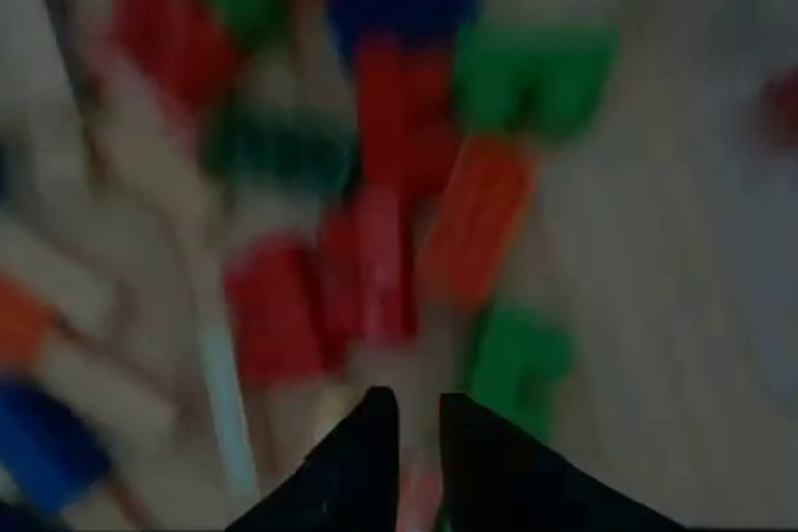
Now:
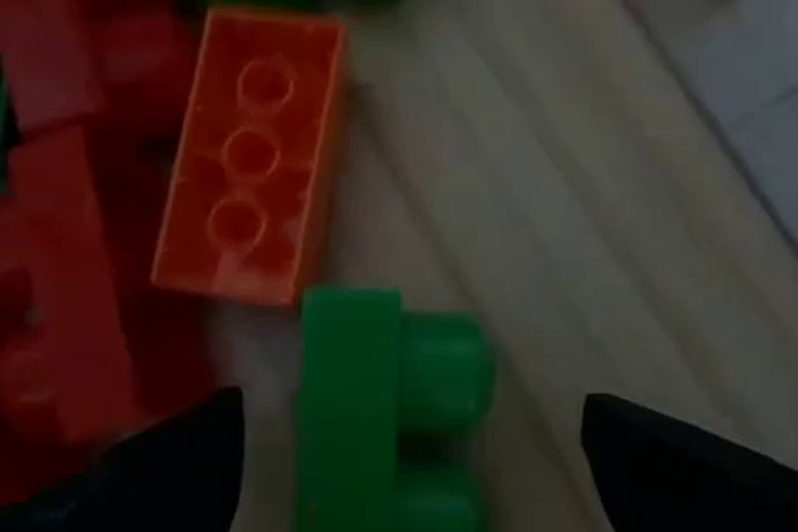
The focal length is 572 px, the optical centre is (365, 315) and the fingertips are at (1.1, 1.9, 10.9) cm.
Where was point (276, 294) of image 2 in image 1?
[477, 293]
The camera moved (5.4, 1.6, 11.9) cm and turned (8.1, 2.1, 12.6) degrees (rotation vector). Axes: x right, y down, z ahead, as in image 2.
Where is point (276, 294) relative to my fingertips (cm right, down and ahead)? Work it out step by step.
Match in image 1: (477, 293)
Lens distortion: small
Corrected for the turn = (477, 293) rotated by (-8.1, -2.1, -12.6) degrees = (457, 352)
Disparity in x = 457 - 276 = 181 px
Pixels from centre = 457 - 365 = 92 px
Depth = (focal length * move right - pixels from centre * move ahead) / disparity = (572 * 5.4 - 92 * 11.9) / 181 = (3088.8 - 1094.8) / 181 = 1994 / 181 = 11.0 cm
Right of the camera = (x - centre x) * depth / focal length = (276 - 365) * 11.0 / 572 = -1.7 cm
Down from the camera = (y - centre y) * depth / focal length = (294 - 315) * 11.0 / 572 = -0.4 cm
From the fingertips = (right, down, depth) - fingertips = (-1.7, -0.4, 11.0) - (1.1, 1.9, 10.9) = (-2.8, -2.3, 0.1) cm
Is that point where the fingertips would close? no
